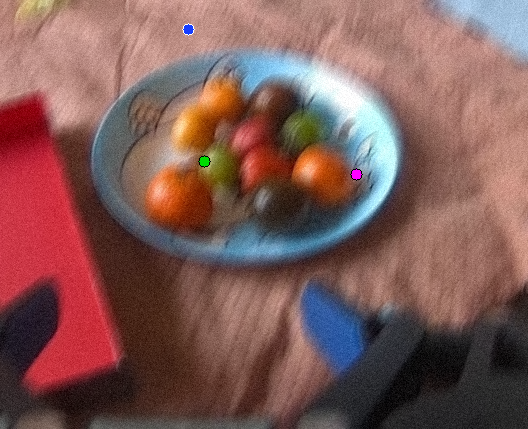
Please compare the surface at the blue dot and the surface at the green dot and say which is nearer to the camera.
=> The surface at the green dot
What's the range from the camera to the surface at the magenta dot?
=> About 32.0 cm
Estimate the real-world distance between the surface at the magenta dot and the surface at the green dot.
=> About 10.2 cm
